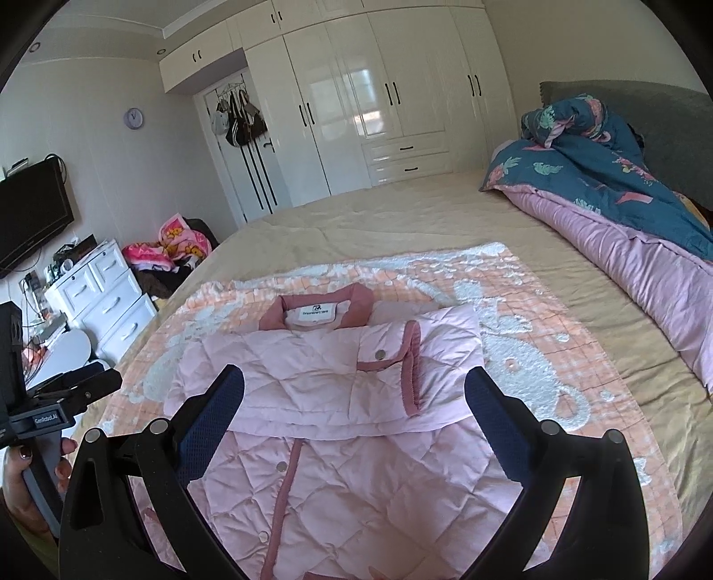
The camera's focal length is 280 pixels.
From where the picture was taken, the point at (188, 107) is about 222.7cm away.
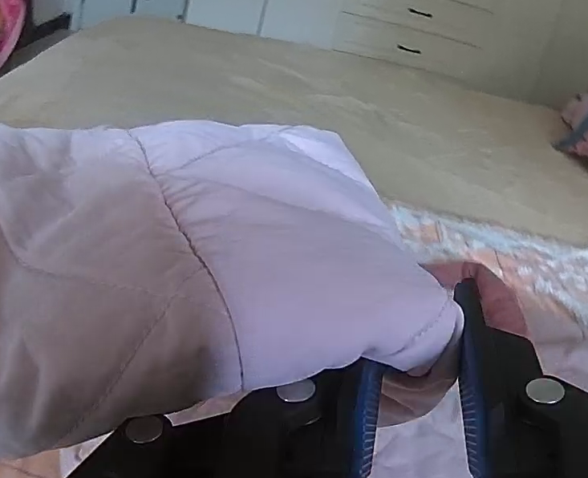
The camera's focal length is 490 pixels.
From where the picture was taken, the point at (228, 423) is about 7.4cm away.
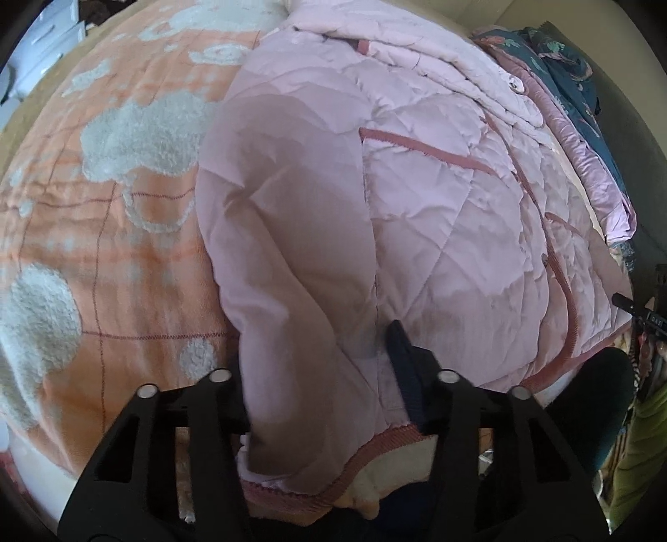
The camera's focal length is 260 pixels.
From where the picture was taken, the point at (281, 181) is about 10.6cm away.
